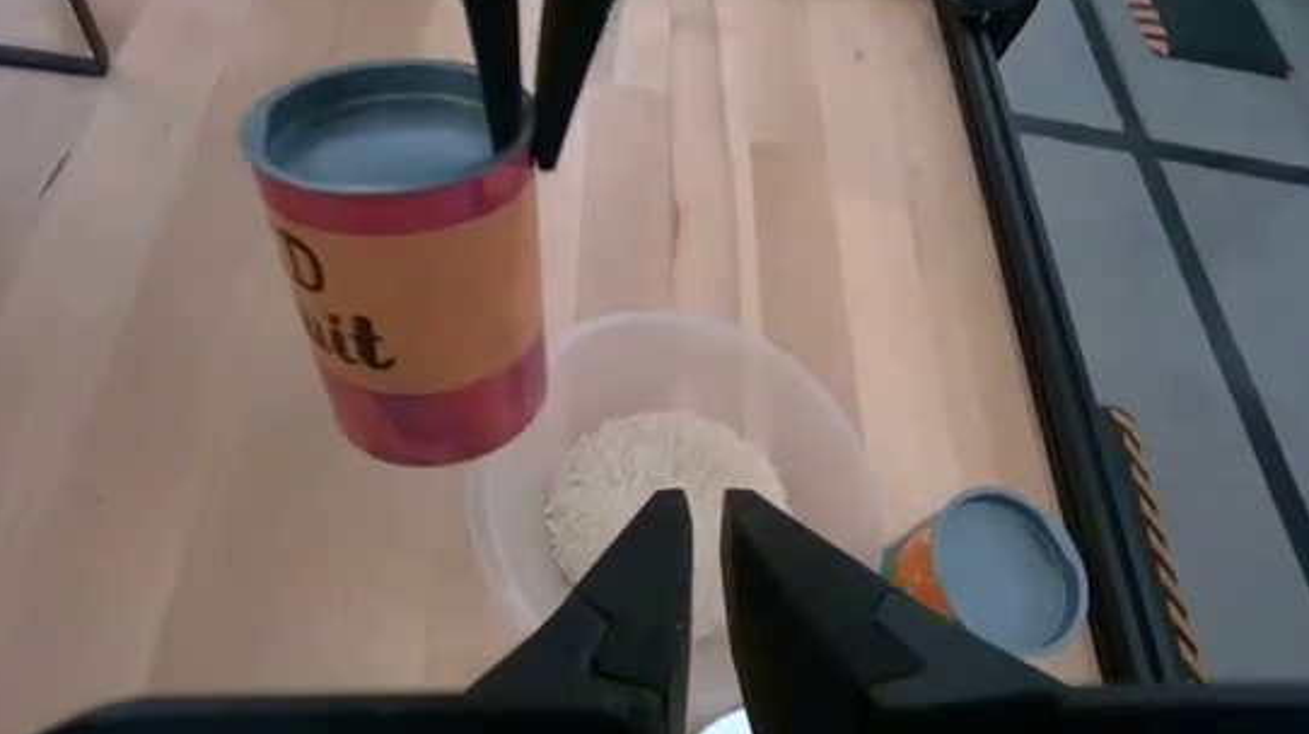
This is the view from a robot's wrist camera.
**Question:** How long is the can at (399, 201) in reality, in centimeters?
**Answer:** It measures roughly 10.2 centimeters.

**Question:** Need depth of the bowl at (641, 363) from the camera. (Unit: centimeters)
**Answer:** Looks like 35.3 centimeters.

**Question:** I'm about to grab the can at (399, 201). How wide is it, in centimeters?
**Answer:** Close to 5.8 centimeters.

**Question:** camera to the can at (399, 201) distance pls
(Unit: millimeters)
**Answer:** About 160 millimeters.

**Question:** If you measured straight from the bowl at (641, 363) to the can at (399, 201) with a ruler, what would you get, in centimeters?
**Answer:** It's about 20.1 centimeters.

